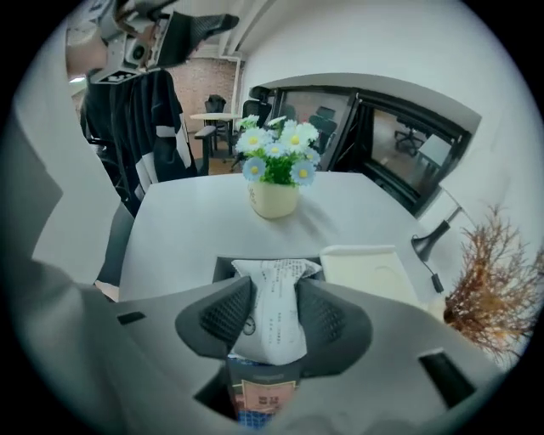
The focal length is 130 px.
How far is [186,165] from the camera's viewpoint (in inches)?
16.55

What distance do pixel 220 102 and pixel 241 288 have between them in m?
3.78

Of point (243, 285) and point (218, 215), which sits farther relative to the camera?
point (218, 215)

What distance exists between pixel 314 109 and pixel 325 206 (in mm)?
1639

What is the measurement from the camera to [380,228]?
0.32m

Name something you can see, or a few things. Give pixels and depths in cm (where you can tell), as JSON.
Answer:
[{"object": "white packet", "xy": [276, 293], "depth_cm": 10.3}, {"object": "open box", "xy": [223, 269], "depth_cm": 14.0}, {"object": "dark blue packet", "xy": [259, 400]}]

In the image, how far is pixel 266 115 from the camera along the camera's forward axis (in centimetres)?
152.6

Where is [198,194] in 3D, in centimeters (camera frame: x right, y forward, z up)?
(-18.4, 28.6, 4.9)

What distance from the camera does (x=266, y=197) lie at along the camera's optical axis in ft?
0.77

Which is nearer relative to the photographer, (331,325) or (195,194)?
(331,325)

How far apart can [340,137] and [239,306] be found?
4.562 feet

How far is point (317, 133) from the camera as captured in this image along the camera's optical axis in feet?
0.58

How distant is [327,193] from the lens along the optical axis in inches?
15.70

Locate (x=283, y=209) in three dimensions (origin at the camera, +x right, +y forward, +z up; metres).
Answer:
(0.020, 0.258, 0.011)

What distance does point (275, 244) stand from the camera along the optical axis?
0.745ft

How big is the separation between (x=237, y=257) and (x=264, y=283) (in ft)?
0.14

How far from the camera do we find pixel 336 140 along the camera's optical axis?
3.488 feet

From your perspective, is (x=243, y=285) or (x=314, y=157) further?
(x=314, y=157)
